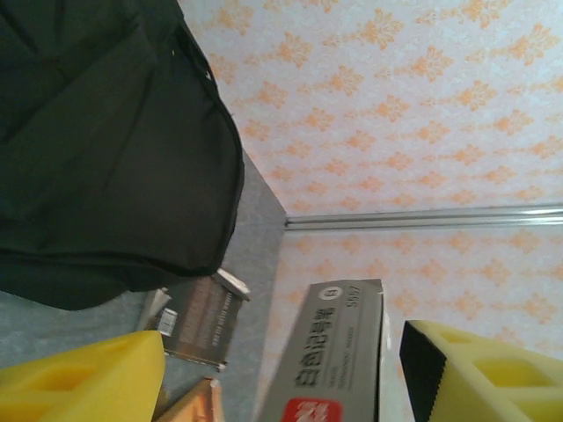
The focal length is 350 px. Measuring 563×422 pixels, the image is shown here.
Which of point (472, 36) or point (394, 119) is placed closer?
point (472, 36)

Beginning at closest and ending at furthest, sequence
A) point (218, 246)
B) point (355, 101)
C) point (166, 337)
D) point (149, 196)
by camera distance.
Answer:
point (149, 196) → point (218, 246) → point (166, 337) → point (355, 101)

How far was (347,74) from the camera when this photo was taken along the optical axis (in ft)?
1.726

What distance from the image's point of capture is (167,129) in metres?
0.357

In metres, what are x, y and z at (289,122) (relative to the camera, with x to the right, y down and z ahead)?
(0.023, -0.163, 0.633)

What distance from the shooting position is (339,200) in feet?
2.763

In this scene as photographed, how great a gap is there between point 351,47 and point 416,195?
40.7 cm

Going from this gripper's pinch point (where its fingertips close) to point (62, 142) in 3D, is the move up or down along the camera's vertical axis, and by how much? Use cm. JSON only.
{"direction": "up", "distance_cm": 8.4}

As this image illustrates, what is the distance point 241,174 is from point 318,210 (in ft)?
1.601

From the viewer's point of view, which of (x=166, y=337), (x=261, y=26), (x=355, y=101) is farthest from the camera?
(x=355, y=101)

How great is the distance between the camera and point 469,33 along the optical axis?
44.6cm

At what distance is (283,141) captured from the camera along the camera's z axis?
682 mm

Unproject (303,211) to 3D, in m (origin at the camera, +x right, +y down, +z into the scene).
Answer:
(0.070, -0.001, 0.909)

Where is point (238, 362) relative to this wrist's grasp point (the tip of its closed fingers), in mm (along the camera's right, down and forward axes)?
(-72, 241, 537)

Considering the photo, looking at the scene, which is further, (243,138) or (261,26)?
(243,138)

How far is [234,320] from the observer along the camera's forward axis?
593 mm

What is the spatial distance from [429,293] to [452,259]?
0.305ft

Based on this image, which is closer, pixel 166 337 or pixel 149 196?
pixel 149 196

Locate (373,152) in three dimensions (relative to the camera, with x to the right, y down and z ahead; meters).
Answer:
(0.187, -0.116, 0.673)

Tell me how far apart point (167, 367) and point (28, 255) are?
0.938ft

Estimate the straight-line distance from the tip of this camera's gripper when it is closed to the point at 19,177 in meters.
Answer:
0.219

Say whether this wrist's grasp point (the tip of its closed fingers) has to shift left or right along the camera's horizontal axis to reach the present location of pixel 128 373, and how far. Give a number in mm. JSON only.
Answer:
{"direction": "left", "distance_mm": 33}

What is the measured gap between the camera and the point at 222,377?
578mm

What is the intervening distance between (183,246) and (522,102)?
1.768 ft

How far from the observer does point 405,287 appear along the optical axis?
770 mm

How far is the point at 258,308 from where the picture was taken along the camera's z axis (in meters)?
0.715

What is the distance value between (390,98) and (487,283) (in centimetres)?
44.9
